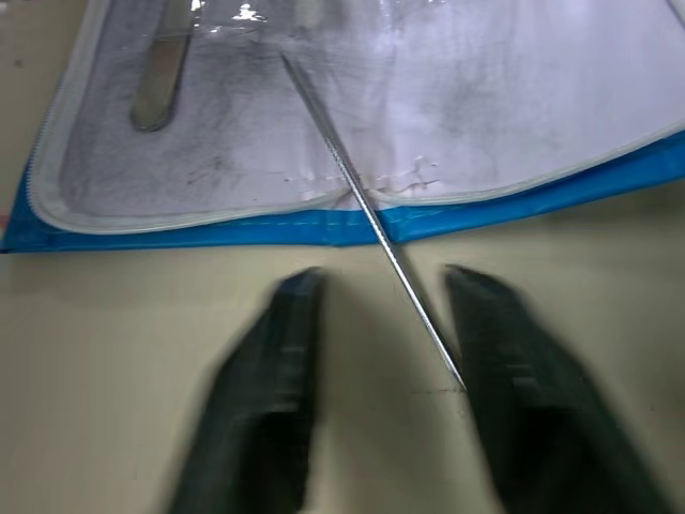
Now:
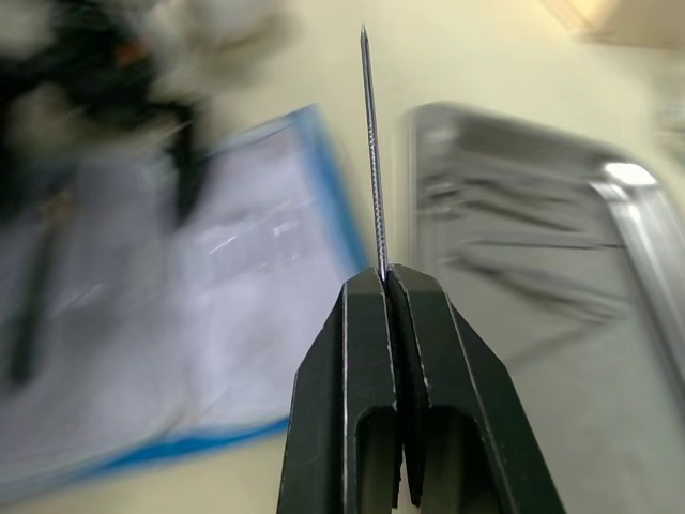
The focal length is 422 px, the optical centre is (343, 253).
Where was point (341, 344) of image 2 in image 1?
on the gripper
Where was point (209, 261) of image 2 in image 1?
out of view
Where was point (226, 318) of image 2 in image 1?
[436, 57]
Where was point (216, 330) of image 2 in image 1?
[420, 73]
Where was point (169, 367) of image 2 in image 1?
[347, 123]
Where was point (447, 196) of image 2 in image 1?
out of view
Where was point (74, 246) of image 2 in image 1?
out of view
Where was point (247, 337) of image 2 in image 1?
[473, 82]
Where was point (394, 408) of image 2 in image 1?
on the gripper
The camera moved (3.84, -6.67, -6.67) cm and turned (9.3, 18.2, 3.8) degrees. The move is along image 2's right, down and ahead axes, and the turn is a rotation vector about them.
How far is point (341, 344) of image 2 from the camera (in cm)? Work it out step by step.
In image 1: it moves with the camera, so can't triangulate
Depth by eye ≈ 6.8 cm
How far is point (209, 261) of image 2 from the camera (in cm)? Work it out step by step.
In image 1: out of view, so can't triangulate
Depth by eye ≈ 21.1 cm
